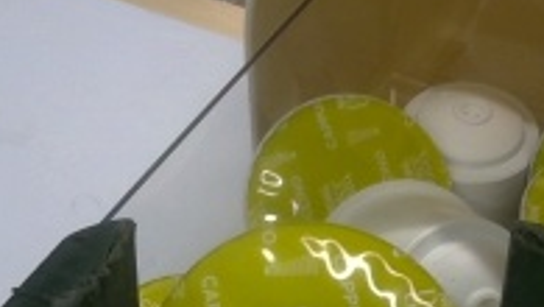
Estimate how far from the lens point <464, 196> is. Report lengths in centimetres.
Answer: 15.4 centimetres
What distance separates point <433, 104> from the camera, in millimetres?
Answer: 167 millimetres
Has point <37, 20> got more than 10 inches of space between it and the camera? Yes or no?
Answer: yes
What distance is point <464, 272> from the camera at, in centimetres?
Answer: 11.6 centimetres
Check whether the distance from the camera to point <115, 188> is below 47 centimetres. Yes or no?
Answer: yes
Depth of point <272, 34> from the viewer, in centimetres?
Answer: 15.1 centimetres
